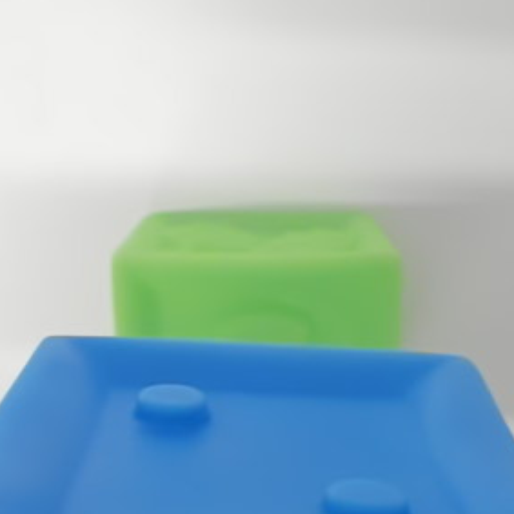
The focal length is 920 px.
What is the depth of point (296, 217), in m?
0.213
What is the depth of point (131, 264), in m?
0.169
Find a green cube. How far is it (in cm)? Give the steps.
Position in the image: (235, 276)
Opposite edges: (113, 278), (400, 278)
Size in the image = 400 - 113 = 287 px
Physical size: about 5.4 cm
Distance from the camera = focal length * physical size / size in the image = 920 * 5.4 / 287 = 17.3 cm
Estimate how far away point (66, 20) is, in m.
0.207
